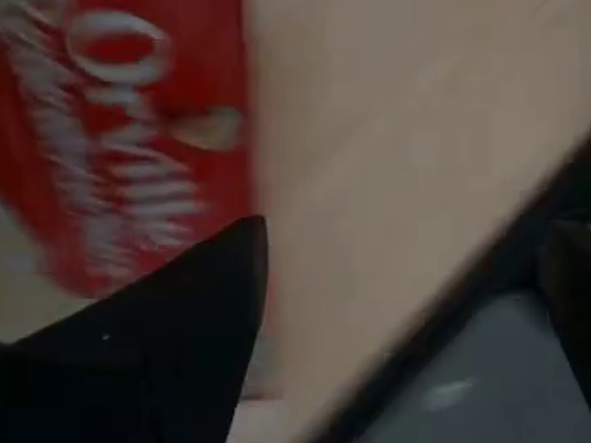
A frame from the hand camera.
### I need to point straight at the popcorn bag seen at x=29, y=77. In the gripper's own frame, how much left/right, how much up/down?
left: 87 mm, up: 28 mm

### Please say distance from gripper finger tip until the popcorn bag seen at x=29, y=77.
95 mm

